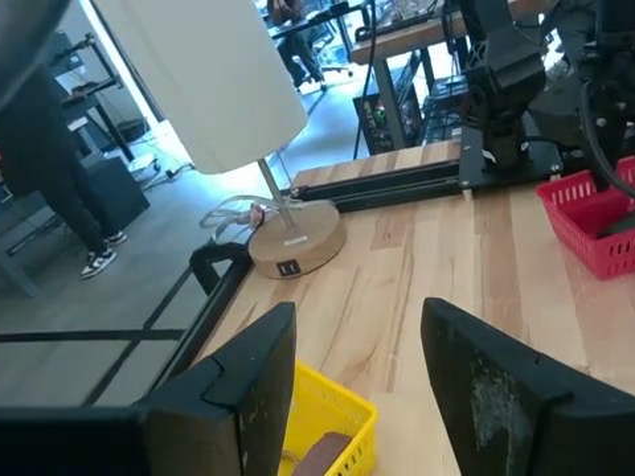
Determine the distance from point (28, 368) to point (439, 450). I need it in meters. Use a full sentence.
Point (28, 368) and point (439, 450) are 2.674 meters apart.

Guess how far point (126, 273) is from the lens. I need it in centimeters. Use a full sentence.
The range from the camera to point (126, 273) is 286.7 centimeters.

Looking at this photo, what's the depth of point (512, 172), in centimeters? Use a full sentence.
The camera sees point (512, 172) at a depth of 54.9 centimeters.

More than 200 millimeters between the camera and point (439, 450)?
yes

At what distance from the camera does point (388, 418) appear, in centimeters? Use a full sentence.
From the lens, point (388, 418) is about 35.5 centimeters away.

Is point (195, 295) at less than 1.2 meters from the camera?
no

